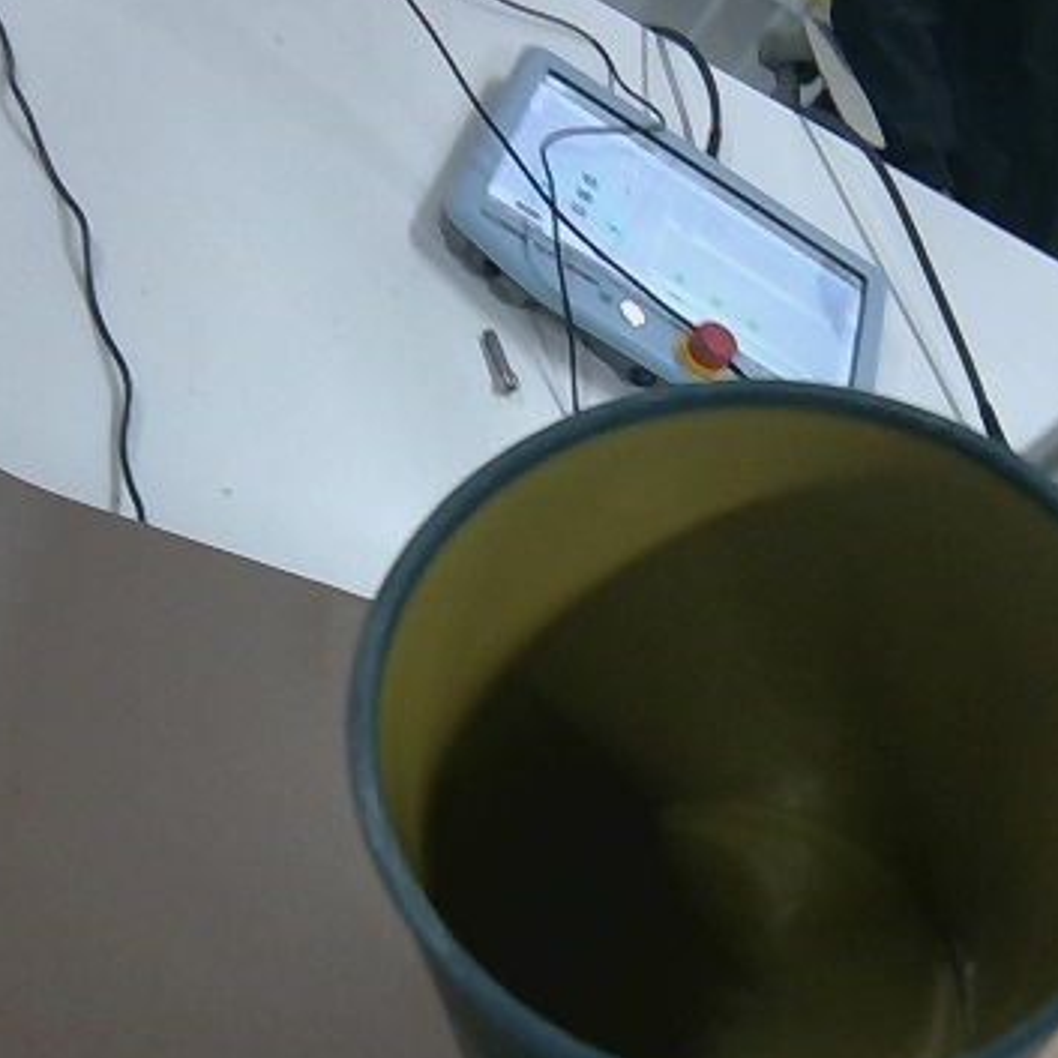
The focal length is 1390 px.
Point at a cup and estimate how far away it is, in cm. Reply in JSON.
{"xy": [774, 753], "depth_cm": 18.4}
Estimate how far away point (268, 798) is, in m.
0.456
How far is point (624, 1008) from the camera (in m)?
0.187
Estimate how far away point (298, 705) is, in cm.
47.9
